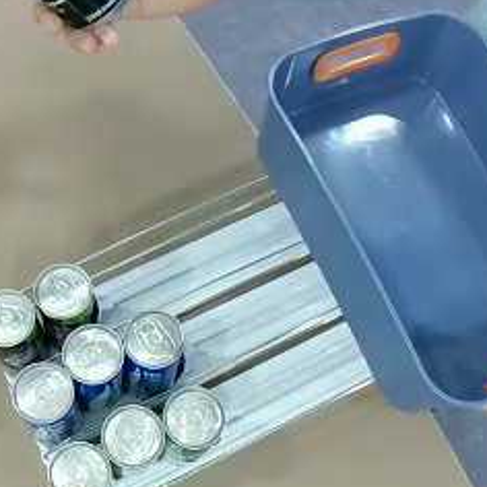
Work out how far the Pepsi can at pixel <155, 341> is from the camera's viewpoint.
Approximately 618 millimeters.
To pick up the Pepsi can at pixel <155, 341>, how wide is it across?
That'd be about 46 millimeters.
